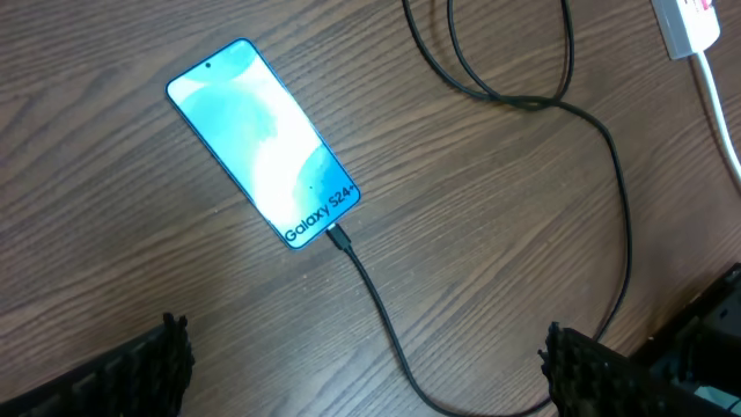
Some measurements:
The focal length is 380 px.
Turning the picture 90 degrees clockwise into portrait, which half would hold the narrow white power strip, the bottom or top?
bottom
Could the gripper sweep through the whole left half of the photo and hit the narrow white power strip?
no
